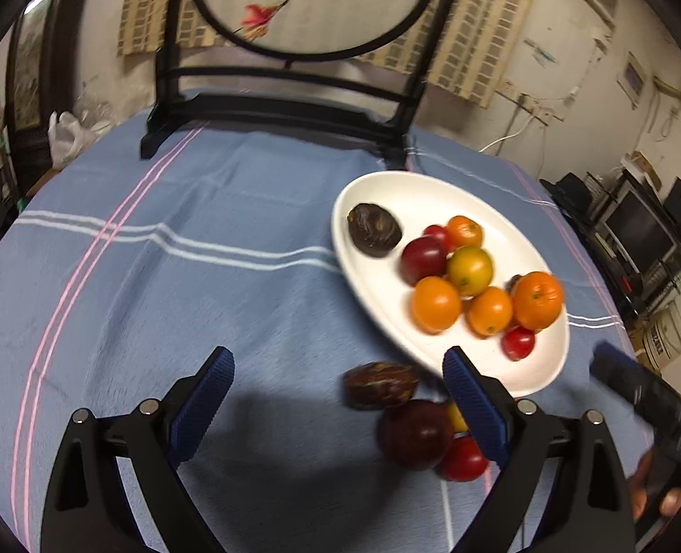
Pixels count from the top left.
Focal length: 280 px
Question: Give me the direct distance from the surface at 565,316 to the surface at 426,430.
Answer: 21.1 cm

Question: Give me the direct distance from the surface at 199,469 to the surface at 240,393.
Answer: 5.1 cm

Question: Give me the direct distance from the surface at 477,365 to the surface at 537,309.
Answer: 6.2 cm

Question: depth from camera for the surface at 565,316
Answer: 20.9 cm

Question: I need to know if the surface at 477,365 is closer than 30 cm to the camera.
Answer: Yes

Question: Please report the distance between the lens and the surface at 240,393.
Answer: 13.7 cm

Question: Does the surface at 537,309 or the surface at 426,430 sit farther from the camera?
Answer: The surface at 537,309

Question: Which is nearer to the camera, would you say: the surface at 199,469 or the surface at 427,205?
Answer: The surface at 199,469

